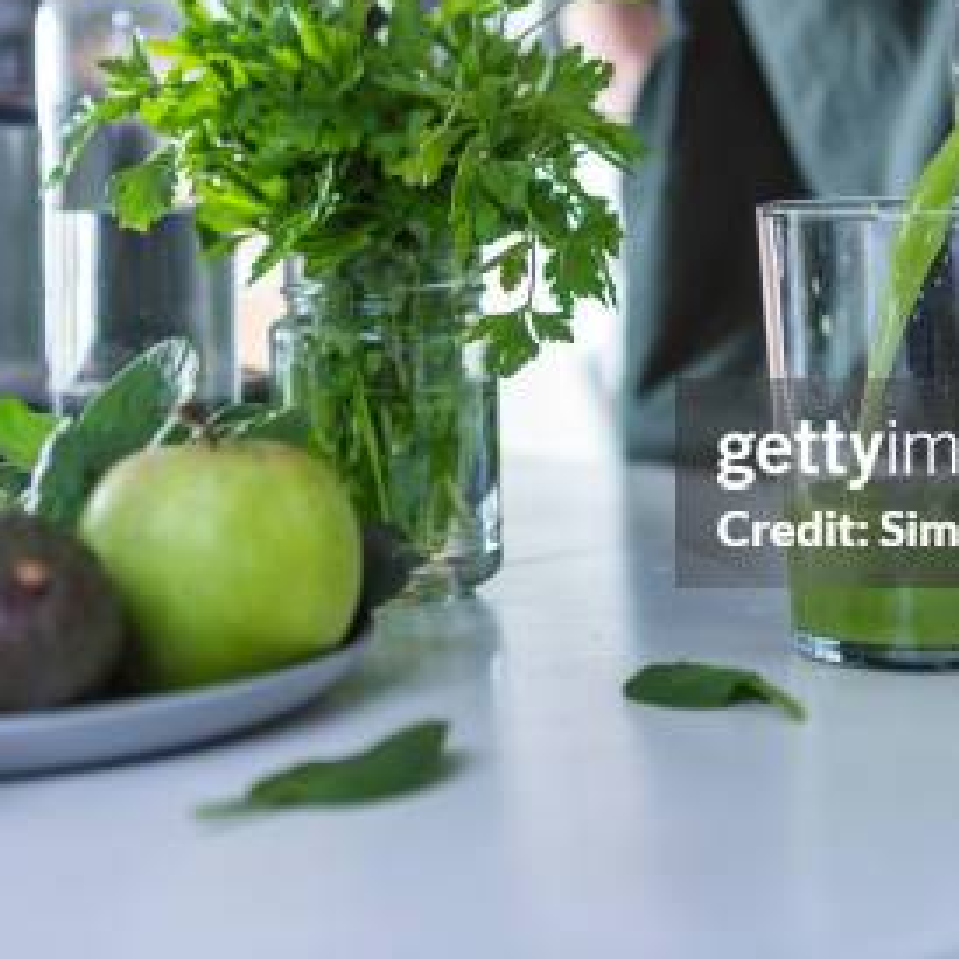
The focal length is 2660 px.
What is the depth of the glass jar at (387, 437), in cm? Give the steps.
Endpoints: (422, 283), (422, 600)
Actual size: about 12.0 cm
Size in the image = 600 - 283 = 317 px
Distance from the camera = focal length * actual size / size in the image = 2660 * 12.0 / 317 = 100.7 cm
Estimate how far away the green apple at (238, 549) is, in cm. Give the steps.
Endpoints: (78, 532), (363, 532)
Actual size: about 8.7 cm
Size in the image = 363 - 78 = 285 px
Distance from the camera = focal length * actual size / size in the image = 2660 * 8.7 / 285 = 81.2 cm
